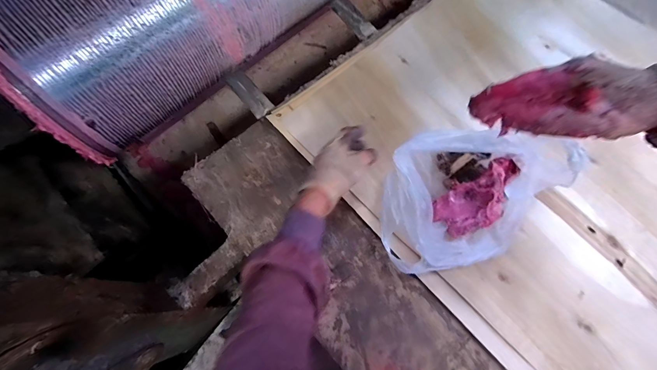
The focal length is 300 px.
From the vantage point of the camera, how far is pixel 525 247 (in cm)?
50.9

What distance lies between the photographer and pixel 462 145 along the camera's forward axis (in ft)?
1.516

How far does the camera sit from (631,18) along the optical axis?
70.4cm

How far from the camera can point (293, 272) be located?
307mm

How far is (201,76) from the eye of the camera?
414mm

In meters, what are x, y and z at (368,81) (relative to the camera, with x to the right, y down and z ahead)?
(0.084, -0.217, 0.634)

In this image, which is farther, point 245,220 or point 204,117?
point 204,117

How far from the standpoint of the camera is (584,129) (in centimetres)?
26.3

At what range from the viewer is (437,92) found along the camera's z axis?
62.8cm

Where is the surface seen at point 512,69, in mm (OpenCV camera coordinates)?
(400, -252, 654)

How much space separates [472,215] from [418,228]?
115 millimetres

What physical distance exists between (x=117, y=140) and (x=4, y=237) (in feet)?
0.490

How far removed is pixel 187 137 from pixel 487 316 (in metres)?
0.925

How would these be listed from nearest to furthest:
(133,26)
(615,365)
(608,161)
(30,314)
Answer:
(30,314)
(133,26)
(615,365)
(608,161)

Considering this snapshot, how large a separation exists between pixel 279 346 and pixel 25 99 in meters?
0.349

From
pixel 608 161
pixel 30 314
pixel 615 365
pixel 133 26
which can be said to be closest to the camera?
pixel 30 314

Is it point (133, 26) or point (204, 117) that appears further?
point (204, 117)

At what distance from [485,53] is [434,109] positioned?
18.8cm

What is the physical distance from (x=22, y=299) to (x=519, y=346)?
2.023ft

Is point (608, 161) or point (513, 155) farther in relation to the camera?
point (608, 161)

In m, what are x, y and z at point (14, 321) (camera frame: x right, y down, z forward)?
(-0.253, 0.110, 0.242)

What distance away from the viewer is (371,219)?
52.5cm

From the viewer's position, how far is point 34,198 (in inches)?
16.83
